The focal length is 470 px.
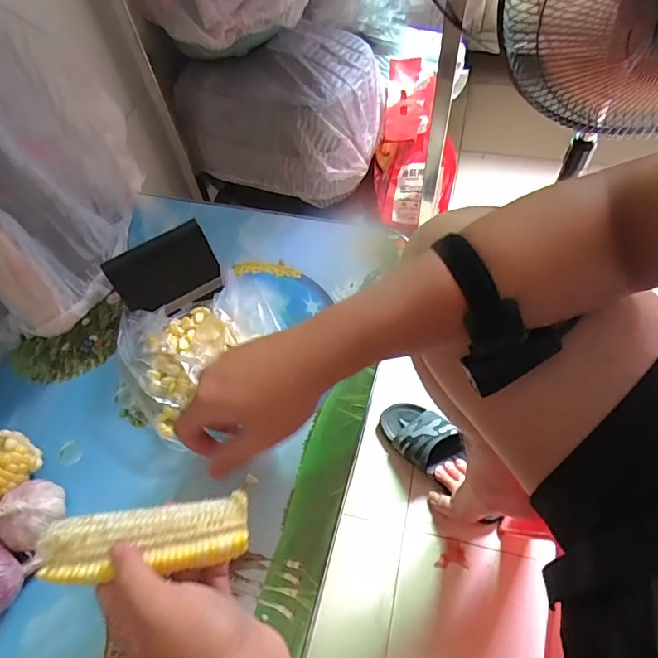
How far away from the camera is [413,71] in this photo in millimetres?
965

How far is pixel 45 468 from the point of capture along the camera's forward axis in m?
0.41

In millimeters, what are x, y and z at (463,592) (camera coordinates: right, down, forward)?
(221, 432, 763)

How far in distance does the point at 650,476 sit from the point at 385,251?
310 mm

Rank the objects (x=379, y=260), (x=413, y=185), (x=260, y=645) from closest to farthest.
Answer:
(x=260, y=645), (x=379, y=260), (x=413, y=185)

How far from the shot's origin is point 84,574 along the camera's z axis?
0.29 meters

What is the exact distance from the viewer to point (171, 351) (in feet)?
1.42

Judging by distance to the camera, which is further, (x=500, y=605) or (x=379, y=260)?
(x=500, y=605)

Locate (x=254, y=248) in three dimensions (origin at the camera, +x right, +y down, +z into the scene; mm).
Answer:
(-84, -91, 524)

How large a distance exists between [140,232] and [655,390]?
0.55 metres

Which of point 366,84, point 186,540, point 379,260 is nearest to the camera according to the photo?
point 186,540

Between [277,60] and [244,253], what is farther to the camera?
[277,60]

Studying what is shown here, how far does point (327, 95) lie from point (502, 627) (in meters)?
0.91

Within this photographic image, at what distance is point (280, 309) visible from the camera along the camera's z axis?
1.568ft

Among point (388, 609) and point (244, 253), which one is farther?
point (388, 609)

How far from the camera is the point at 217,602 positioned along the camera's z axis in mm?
258

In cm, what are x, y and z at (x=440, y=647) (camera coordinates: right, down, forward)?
(17.4, 49.6, 72.6)

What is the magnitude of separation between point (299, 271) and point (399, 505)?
1.736 ft

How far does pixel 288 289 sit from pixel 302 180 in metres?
0.43

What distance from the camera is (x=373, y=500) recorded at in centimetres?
85.0

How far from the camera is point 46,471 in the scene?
40.7cm

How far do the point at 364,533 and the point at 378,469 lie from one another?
114 millimetres

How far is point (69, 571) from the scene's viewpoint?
0.29 meters
